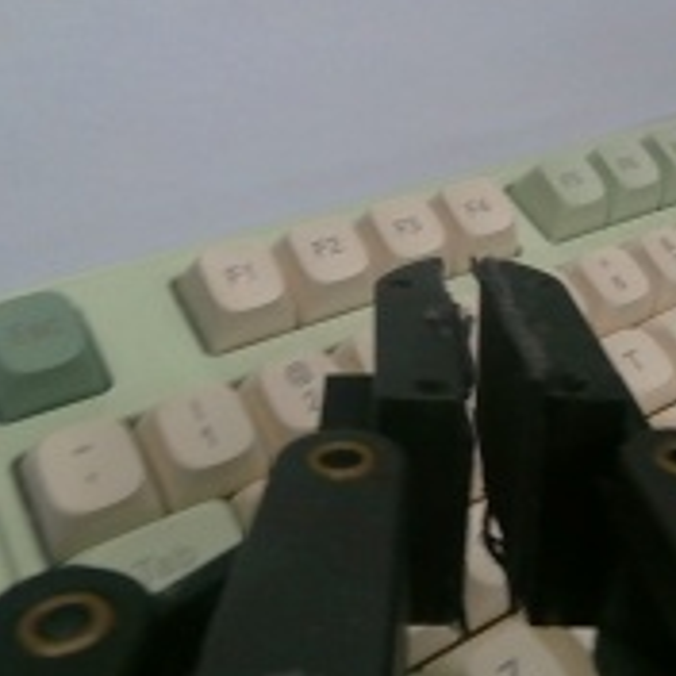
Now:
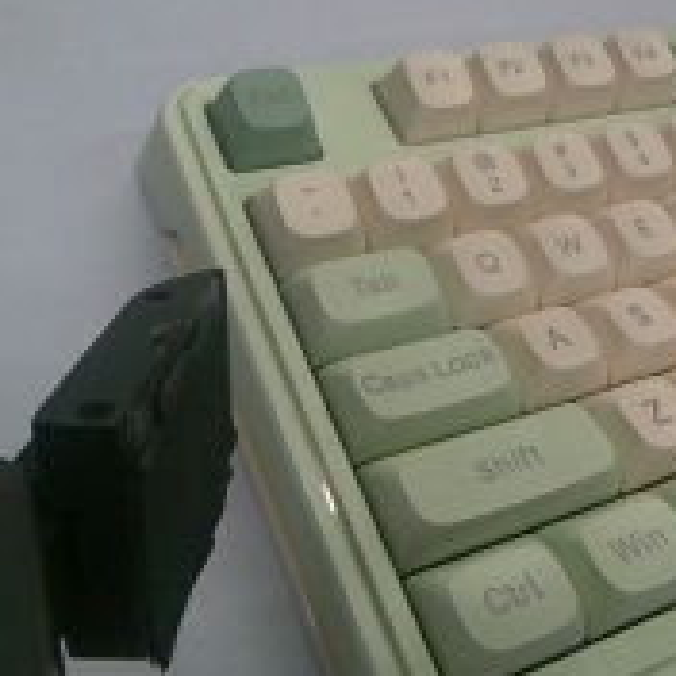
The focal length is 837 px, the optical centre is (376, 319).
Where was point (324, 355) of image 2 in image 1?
hidden
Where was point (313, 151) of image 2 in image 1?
[97, 383]
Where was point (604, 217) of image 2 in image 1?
hidden
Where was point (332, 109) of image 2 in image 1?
[122, 323]
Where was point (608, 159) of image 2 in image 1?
hidden
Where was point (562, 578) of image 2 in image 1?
out of view
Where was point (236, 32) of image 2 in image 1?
[40, 206]
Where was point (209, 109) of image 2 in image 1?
out of view
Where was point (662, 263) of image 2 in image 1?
hidden
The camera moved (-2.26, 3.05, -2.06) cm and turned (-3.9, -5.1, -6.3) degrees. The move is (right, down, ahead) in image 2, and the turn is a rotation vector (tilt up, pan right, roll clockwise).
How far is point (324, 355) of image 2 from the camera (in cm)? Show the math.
In image 1: hidden, so can't triangulate
Estimated depth ≈ 14.2 cm
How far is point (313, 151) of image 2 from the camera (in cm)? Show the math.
In image 1: (97, 383)
Lens distortion: small
Corrected for the turn = (97, 383) rotated by (3.9, 5.1, 6.3) degrees = (176, 299)
Disparity in y = 299 - 151 = 148 px
Pixels from centre = 299 - 319 = -20 px
Depth = (focal length × move down - pixels from centre × move ahead) / disparity = (837 × 3.05 - (-20) × (-2.06)) / 148 = (2552.85 - 41.2) / 148 = 2511.65 / 148 = 17.0 cm
